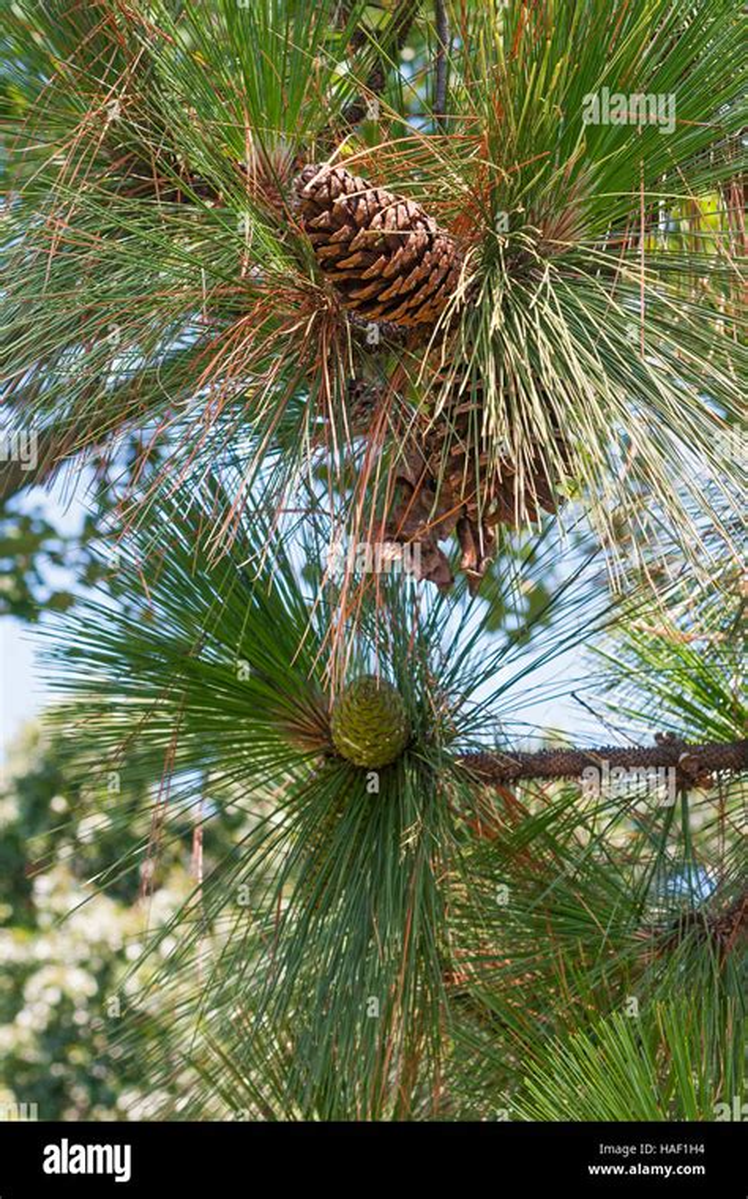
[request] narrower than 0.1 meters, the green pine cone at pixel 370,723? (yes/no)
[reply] yes
